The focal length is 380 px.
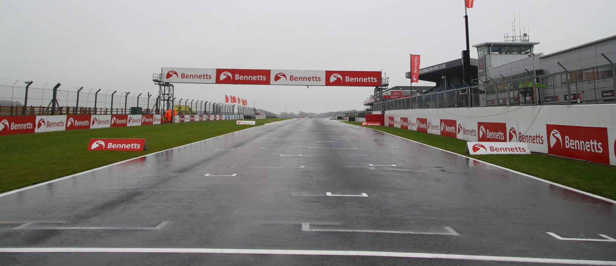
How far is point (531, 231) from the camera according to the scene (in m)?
5.31

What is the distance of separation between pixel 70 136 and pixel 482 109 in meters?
22.7

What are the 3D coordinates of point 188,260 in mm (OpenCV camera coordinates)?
(-1239, 1323, 3930)

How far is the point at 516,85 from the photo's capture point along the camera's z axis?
17316 millimetres

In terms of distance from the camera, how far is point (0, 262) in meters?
3.74

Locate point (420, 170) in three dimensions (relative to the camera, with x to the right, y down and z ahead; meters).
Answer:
(3.12, 1.05, 11.07)

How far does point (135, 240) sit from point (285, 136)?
22.7 m

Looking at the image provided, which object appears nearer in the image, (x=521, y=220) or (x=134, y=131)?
(x=521, y=220)

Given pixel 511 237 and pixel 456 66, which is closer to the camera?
pixel 511 237

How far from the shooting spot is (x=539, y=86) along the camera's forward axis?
49.4ft

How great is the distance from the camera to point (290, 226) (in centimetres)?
526

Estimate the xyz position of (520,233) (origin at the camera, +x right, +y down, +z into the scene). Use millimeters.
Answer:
(2735, 1295, 5219)

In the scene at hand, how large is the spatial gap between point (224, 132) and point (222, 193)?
2445cm

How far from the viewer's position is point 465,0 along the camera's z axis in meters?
21.9

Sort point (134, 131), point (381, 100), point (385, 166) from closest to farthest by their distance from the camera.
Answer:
1. point (385, 166)
2. point (134, 131)
3. point (381, 100)

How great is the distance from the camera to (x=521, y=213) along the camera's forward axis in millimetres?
6275

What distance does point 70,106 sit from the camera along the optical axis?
28.9 metres

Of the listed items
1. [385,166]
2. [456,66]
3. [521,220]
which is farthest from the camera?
[456,66]

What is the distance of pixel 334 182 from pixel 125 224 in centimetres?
488

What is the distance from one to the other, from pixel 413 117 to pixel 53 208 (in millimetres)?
29798

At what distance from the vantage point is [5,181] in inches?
327

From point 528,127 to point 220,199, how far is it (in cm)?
1328
